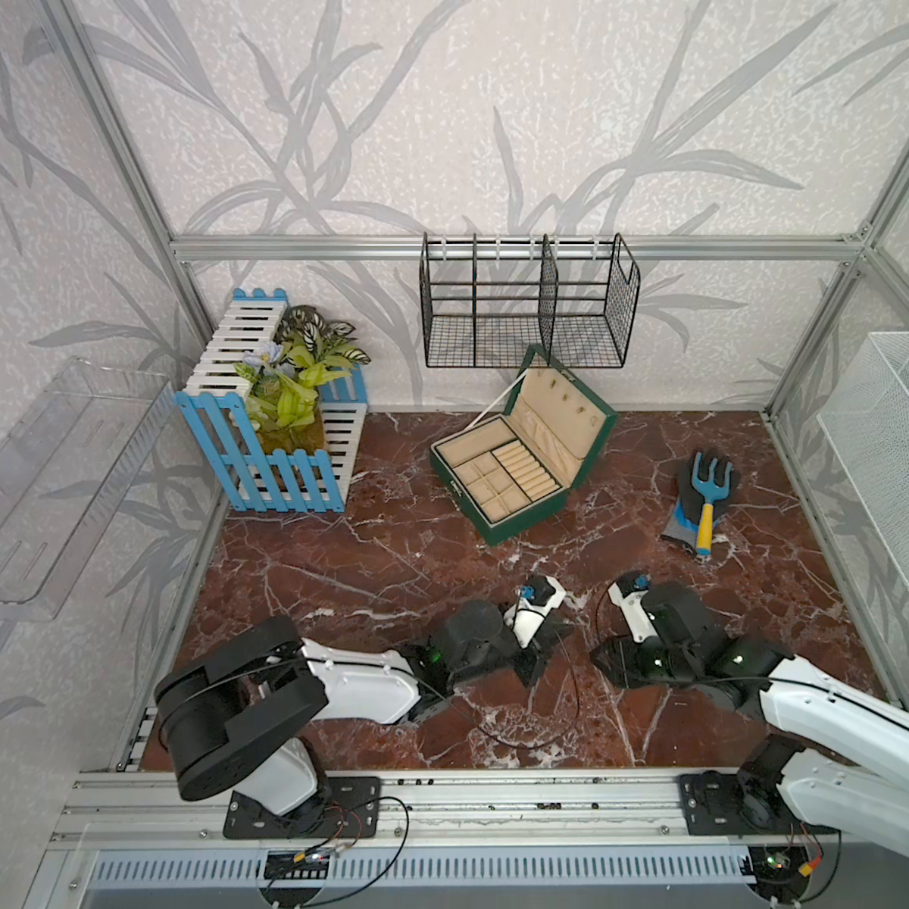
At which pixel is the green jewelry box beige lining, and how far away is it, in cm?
(506, 471), 105.2 cm
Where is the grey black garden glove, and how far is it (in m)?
(681, 531), 1.030 m
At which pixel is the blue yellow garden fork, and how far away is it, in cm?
(710, 488), 107.3 cm
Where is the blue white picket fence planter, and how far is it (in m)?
(214, 402), 0.864 m
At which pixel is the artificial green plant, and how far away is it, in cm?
(282, 379), 89.9 cm
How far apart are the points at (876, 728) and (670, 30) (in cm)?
85.8
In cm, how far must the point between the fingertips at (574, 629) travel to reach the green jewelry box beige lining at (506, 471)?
34.7
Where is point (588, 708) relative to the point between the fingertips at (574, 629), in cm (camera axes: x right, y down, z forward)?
2.8, 13.2, 4.0
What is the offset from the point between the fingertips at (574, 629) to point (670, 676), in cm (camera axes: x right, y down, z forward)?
10.4, 2.9, -9.9
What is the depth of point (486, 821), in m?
0.743
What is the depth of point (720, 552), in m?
1.002
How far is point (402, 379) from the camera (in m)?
1.216
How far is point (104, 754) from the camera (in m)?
0.824
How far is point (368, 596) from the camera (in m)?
0.953
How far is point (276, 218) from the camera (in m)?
0.943
